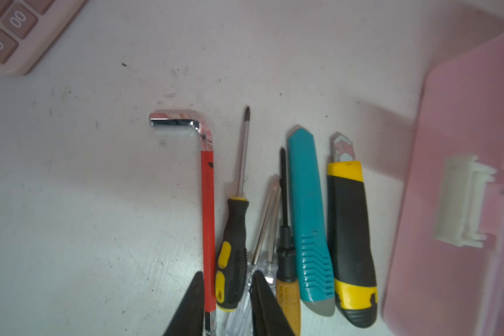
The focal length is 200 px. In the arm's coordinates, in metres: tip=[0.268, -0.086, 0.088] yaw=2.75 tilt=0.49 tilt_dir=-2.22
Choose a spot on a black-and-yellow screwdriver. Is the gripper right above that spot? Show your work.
Black-and-yellow screwdriver: pixel (232, 253)
Going straight down, the gripper lands at: (212, 238)
Offset right in the image ~ 0.016 m
Offset up in the image ~ -0.009 m
Image right, in the arm's axes = (cos(yaw), sin(yaw)) = (cos(2.75), sin(2.75)) = (-0.924, 0.382)
Image up, in the arm's axes = (-sin(yaw), cos(yaw)) = (-0.382, -0.924)
Move = offset right * image right + offset up * image up = 0.016 * (-0.924, 0.382) + (-0.009) * (-0.382, -0.924) = (-0.011, 0.014) m
Target = tip + move = (0.268, -0.086) + (-0.011, 0.014) = (0.257, -0.072) m
Distance to move = sqrt((-0.011)**2 + 0.014**2) = 0.018 m
Lined up (within 0.02 m)? 0.018 < 0.02, so yes
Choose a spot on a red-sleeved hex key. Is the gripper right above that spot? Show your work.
Red-sleeved hex key: pixel (207, 213)
Going straight down, the gripper lands at: (212, 238)
Offset right in the image ~ -0.004 m
Offset up in the image ~ 0.020 m
Image right, in the arm's axes = (cos(yaw), sin(yaw)) = (cos(2.75), sin(2.75)) = (-0.924, 0.382)
Image up, in the arm's axes = (-sin(yaw), cos(yaw)) = (-0.382, -0.924)
Move = offset right * image right + offset up * image up = -0.004 * (-0.924, 0.382) + 0.020 * (-0.382, -0.924) = (-0.004, -0.020) m
Target = tip + move = (0.268, -0.086) + (-0.004, -0.020) = (0.264, -0.106) m
Distance to move = sqrt((-0.004)**2 + (-0.020)**2) = 0.02040 m
Lined up (within 0.02 m)? 0.02040 >= 0.02, so no
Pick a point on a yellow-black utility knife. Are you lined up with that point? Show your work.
Yellow-black utility knife: pixel (351, 243)
Going straight down, the gripper lands at: (212, 238)
Offset right in the image ~ 0.123 m
Offset up in the image ~ -0.008 m
Image right, in the arm's axes = (cos(yaw), sin(yaw)) = (cos(2.75), sin(2.75)) = (-0.924, 0.382)
Image up, in the arm's axes = (-sin(yaw), cos(yaw)) = (-0.382, -0.924)
Move = offset right * image right + offset up * image up = 0.123 * (-0.924, 0.382) + (-0.008) * (-0.382, -0.924) = (-0.111, 0.054) m
Target = tip + move = (0.268, -0.086) + (-0.111, 0.054) = (0.157, -0.032) m
Distance to move = sqrt((-0.111)**2 + 0.054**2) = 0.123 m
Lined up (within 0.02 m)? 0.123 >= 0.02, so no
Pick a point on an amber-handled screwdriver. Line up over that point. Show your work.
Amber-handled screwdriver: pixel (286, 292)
Going straight down, the gripper lands at: (212, 238)
Offset right in the image ~ 0.062 m
Offset up in the image ~ -0.044 m
Image right, in the arm's axes = (cos(yaw), sin(yaw)) = (cos(2.75), sin(2.75)) = (-0.924, 0.382)
Image up, in the arm's axes = (-sin(yaw), cos(yaw)) = (-0.382, -0.924)
Move = offset right * image right + offset up * image up = 0.062 * (-0.924, 0.382) + (-0.044) * (-0.382, -0.924) = (-0.040, 0.064) m
Target = tip + move = (0.268, -0.086) + (-0.040, 0.064) = (0.228, -0.022) m
Distance to move = sqrt((-0.040)**2 + 0.064**2) = 0.075 m
Already lined up (within 0.02 m)? 0.075 >= 0.02, so no
